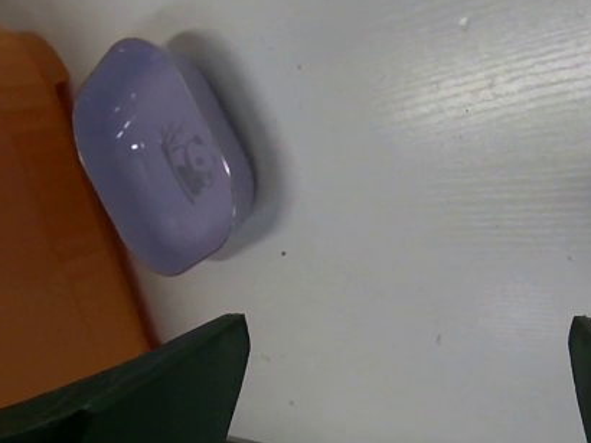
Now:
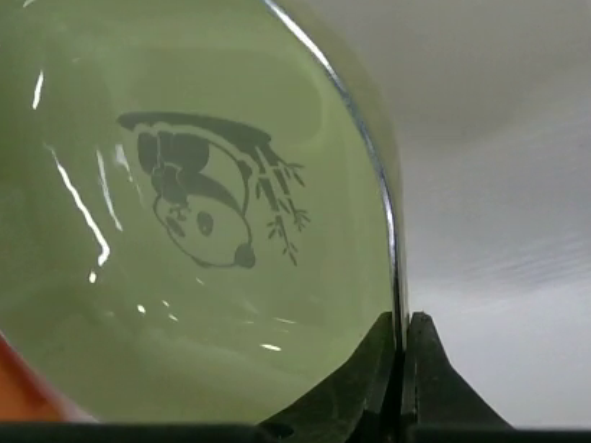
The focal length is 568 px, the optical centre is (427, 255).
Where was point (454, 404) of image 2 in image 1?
on the gripper
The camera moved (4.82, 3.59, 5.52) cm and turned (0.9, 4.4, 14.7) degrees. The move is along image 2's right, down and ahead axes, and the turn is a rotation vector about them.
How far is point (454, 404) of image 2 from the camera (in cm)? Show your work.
In image 1: it moves with the camera, so can't triangulate
Depth by eye ≈ 8.6 cm
